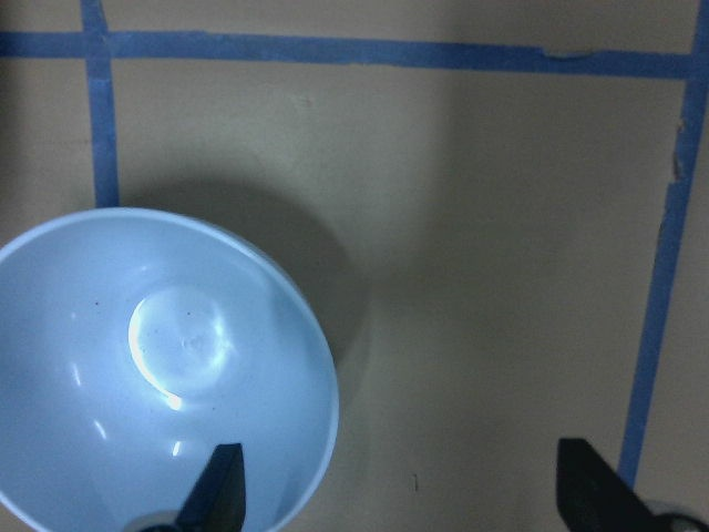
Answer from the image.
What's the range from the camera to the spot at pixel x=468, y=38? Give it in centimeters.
19.9 cm
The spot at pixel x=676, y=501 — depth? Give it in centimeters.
25.0 cm
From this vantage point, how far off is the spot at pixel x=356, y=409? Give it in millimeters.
238 mm
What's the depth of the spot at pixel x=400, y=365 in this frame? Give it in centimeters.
23.2 cm
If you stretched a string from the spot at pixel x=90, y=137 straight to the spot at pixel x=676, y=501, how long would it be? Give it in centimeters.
31.5 cm
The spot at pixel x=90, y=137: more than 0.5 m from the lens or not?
no
